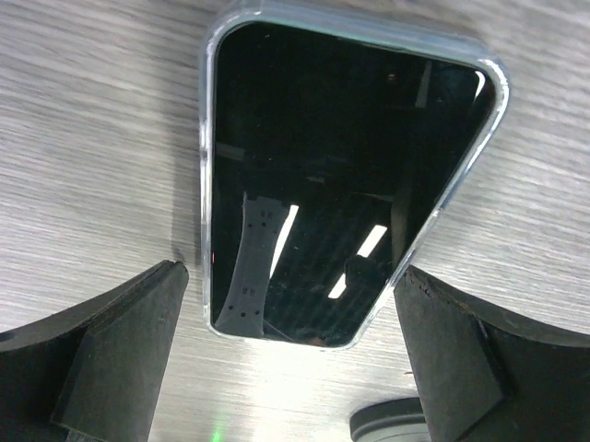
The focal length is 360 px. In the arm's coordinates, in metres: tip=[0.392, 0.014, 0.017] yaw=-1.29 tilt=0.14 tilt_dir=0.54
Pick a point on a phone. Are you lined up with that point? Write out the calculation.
Phone: pixel (323, 138)
Spot straight below the gripper: (287, 267)
Error right in the image ≈ 0.010 m
Error up in the image ≈ 0.065 m
Image right, in the arm's axes = (cos(yaw), sin(yaw)) = (cos(-1.29), sin(-1.29)) = (0.277, -0.961)
Image up, in the arm's axes = (-sin(yaw), cos(yaw)) = (0.961, 0.277)
Move = error right · image right + error up · image up = 0.010 · (0.277, -0.961) + 0.065 · (0.961, 0.277) = (0.065, 0.008) m
New position = tip + move = (0.392, 0.014) + (0.065, 0.008) = (0.457, 0.022) m
Length of the move = √(0.065² + 0.008²) = 0.065 m
Lined up (within 0.02 m)? 0.065 ≥ 0.02, so no
